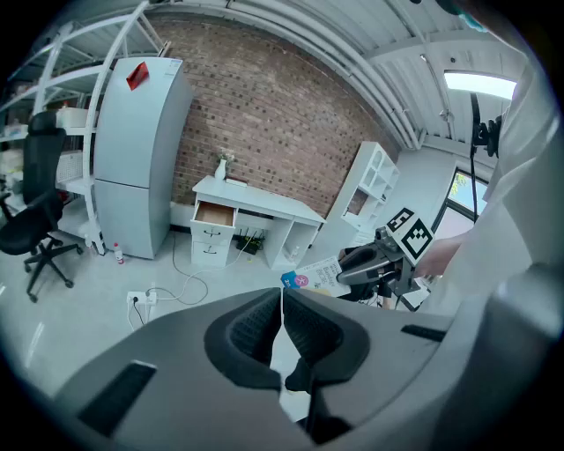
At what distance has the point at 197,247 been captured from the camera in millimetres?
1118

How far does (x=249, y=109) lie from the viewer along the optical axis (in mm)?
1178

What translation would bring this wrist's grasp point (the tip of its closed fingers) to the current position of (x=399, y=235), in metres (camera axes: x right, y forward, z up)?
(0.192, 0.080, 0.035)

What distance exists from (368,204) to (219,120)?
9.891 feet

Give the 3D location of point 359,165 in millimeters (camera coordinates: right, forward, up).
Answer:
(1217, 1915, 988)

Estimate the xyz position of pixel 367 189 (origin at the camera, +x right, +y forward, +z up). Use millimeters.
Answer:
(1419, 2053, 612)

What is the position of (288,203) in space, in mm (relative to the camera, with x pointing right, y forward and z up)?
(42, 1576, 254)

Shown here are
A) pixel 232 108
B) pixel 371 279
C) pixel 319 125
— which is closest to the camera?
pixel 371 279

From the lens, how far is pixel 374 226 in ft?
9.108

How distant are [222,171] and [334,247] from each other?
1.995m

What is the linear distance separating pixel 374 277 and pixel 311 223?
1.237 m

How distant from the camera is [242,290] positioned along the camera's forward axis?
1.207 m

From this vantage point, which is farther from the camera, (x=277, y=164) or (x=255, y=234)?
(x=255, y=234)

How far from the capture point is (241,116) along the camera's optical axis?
1.191 meters

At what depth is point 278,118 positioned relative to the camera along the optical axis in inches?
52.71

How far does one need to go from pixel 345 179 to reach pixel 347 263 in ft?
7.746

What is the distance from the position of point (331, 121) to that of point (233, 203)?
1812mm

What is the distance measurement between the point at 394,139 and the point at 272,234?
3482 millimetres

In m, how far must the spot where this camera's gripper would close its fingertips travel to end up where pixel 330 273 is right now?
0.178

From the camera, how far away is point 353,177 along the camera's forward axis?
199.2 centimetres

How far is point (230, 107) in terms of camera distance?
3.593ft

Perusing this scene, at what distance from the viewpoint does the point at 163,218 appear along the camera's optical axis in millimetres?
1120

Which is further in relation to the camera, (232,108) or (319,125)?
(319,125)

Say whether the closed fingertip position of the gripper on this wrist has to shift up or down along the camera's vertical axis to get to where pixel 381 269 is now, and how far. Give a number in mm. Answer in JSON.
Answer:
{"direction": "down", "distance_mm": 32}

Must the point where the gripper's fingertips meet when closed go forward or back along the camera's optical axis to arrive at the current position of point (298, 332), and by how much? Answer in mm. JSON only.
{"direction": "back", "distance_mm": 24}

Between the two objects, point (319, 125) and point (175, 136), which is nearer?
point (175, 136)

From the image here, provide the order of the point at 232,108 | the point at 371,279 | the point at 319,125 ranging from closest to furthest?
the point at 371,279 → the point at 232,108 → the point at 319,125
